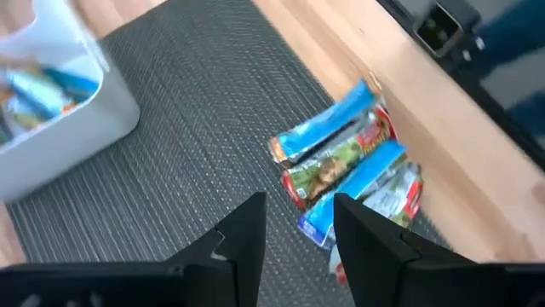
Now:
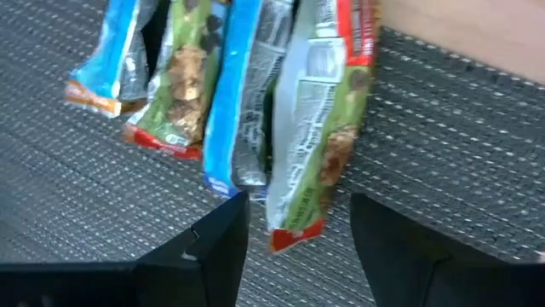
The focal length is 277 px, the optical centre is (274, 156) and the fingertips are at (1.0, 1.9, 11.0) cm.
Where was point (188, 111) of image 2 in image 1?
[319, 185]
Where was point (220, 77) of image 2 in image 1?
[346, 179]
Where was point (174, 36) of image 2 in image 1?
[338, 153]
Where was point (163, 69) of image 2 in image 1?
[320, 160]
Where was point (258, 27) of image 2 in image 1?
[378, 175]
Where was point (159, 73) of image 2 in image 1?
[317, 160]
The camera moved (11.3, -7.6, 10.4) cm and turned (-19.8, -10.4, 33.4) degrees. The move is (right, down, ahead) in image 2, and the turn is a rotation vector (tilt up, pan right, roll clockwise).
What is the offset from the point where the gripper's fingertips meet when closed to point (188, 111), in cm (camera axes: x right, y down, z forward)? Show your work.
In image 1: (319, 185)
Lens distortion: small
With the camera's turn undone = (319, 185) rotated by (19.8, 10.4, -33.4) degrees = (354, 44)
Disparity in x = 354 − 188 = 166 px
Pixels from centre = 354 − 274 = 80 px
Depth = (focal length × move right − pixels from centre × move ahead) ÷ disparity = (277 × 11.3 − 80 × 10.4) ÷ 166 = (3130.1 − 832) ÷ 166 = 2298.1 ÷ 166 = 13.8 cm
Right of the camera = (x − centre x) × depth ÷ focal length = (188 − 274) × 13.8 ÷ 277 = -4.3 cm
Down from the camera = (y − centre y) × depth ÷ focal length = (111 − 156) × 13.8 ÷ 277 = -2.2 cm
From the fingertips = (right, down, depth) − fingertips = (-4.3, -2.2, 13.8) − (1.0, 1.9, 11.0) = (-5.3, -4.1, 2.8) cm
Is that point where the fingertips would close? no
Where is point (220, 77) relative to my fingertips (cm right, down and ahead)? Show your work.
In image 1: (346, 179)
Lens distortion: small
With the camera's turn undone = (346, 179) rotated by (19.8, 10.4, -33.4) degrees = (378, 19)
Disparity in x = 378 − 220 = 158 px
Pixels from centre = 378 − 274 = 104 px
Depth = (focal length × move right − pixels from centre × move ahead) ÷ disparity = (277 × 11.3 − 104 × 10.4) ÷ 158 = (3130.1 − 1081.6) ÷ 158 = 2048.5 ÷ 158 = 13.0 cm
Right of the camera = (x − centre x) × depth ÷ focal length = (220 − 274) × 13.0 ÷ 277 = -2.5 cm
Down from the camera = (y − centre y) × depth ÷ focal length = (77 − 156) × 13.0 ÷ 277 = -3.7 cm
From the fingertips = (right, down, depth) − fingertips = (-2.5, -3.7, 13.0) − (1.0, 1.9, 11.0) = (-3.5, -5.6, 2.0) cm
Is that point where the fingertips would close? no
